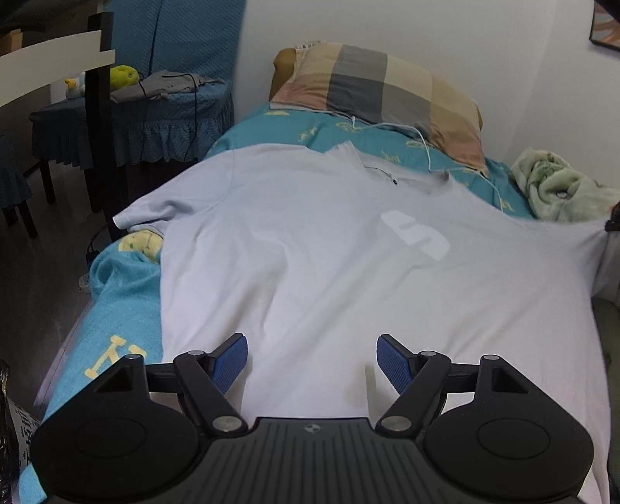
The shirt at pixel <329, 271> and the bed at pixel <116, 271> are 21 centimetres apart.
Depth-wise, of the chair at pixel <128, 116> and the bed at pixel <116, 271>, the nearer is the bed.
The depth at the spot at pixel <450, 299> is 25 centimetres.
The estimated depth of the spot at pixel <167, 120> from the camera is 71 centimetres.
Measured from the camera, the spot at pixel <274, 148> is 41 centimetres away.
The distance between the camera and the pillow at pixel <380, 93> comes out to 77 centimetres.
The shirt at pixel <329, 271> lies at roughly 25 centimetres from the camera.
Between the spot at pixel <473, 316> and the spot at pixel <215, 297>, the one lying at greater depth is the spot at pixel <473, 316>.
